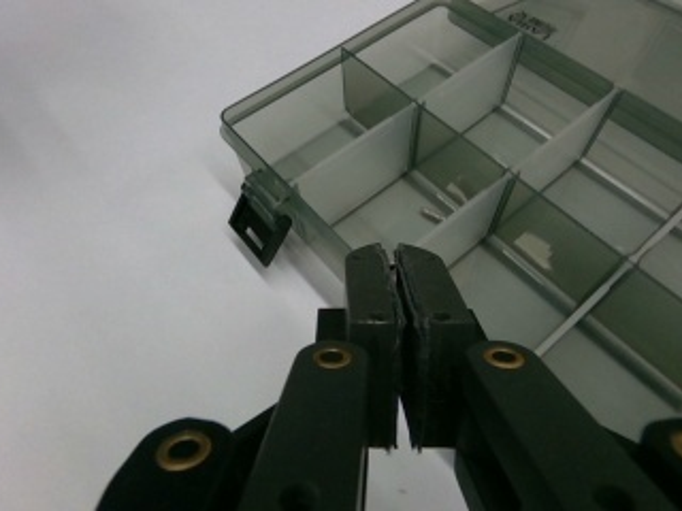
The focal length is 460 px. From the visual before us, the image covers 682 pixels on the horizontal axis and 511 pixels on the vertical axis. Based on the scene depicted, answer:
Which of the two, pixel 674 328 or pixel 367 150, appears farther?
pixel 367 150

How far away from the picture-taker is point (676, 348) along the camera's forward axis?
14.8 centimetres

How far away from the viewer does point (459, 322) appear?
0.244 feet

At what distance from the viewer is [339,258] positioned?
0.161 m

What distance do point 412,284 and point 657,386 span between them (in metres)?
0.132

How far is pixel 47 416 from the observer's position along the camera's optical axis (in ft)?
0.556

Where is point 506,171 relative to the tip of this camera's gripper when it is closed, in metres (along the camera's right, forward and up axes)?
(0.048, 0.050, 0.038)

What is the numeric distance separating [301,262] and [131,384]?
8.0cm

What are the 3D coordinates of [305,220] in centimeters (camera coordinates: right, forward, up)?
(-1.2, 16.3, 1.2)

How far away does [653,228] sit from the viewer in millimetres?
193

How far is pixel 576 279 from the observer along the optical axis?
0.552 ft

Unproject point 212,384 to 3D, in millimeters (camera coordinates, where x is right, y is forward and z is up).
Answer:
(-48, 172, -48)

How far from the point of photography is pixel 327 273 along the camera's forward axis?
19.3cm

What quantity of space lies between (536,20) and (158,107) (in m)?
0.210

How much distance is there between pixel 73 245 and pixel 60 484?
99mm

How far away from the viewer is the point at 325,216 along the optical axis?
0.194 metres

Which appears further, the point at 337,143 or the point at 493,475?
the point at 337,143

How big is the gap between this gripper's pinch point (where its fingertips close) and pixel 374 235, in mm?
90

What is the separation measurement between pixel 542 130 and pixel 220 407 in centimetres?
19.1

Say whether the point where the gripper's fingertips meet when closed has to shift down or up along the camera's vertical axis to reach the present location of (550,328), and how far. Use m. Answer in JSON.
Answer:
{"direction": "down", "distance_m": 0.020}

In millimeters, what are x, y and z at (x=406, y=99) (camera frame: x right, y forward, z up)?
(26, 186, 63)

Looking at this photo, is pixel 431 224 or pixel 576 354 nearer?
pixel 576 354

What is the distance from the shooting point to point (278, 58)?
0.872ft

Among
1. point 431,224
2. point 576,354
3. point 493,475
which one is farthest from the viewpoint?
point 431,224

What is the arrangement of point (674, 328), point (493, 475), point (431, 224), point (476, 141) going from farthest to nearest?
point (476, 141) > point (431, 224) > point (674, 328) > point (493, 475)

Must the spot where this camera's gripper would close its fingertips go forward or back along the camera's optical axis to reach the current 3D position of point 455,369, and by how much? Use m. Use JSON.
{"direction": "back", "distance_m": 0.037}

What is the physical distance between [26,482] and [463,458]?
160mm
